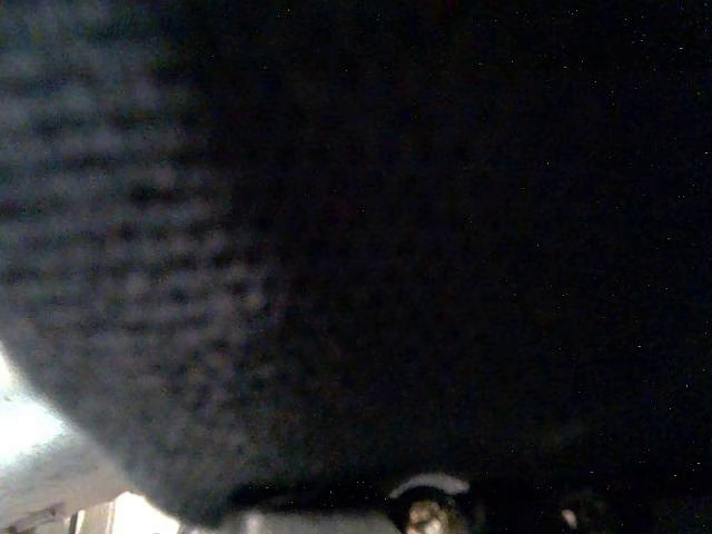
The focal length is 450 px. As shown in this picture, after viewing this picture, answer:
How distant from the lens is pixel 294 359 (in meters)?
0.07

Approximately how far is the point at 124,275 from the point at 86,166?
16mm

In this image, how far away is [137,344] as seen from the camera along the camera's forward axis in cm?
6.1

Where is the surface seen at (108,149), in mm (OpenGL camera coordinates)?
(-24, 11, -43)

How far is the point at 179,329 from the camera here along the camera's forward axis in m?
0.06

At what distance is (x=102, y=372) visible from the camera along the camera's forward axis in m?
0.06

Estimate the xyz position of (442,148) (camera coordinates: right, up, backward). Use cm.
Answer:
(1.0, 1.3, -5.1)

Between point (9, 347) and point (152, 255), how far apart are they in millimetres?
19

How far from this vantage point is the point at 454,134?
5.0cm

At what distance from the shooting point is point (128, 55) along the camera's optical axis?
0.03m

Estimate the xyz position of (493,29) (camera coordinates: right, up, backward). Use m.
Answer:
(0.011, 0.019, -0.037)

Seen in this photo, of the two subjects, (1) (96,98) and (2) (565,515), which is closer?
(1) (96,98)

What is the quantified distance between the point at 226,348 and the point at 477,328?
37 millimetres

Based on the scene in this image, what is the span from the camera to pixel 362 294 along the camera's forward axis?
62 millimetres

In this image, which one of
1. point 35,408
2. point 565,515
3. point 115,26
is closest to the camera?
point 115,26

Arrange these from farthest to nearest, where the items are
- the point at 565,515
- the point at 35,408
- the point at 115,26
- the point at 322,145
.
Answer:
the point at 35,408, the point at 565,515, the point at 322,145, the point at 115,26

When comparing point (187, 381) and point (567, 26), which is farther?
point (187, 381)

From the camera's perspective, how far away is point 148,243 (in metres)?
0.05

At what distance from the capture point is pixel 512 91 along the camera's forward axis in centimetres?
4.8

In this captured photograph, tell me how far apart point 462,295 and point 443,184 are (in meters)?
0.02

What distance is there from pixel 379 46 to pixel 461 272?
3.5 centimetres

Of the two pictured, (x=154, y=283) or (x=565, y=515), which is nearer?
(x=154, y=283)
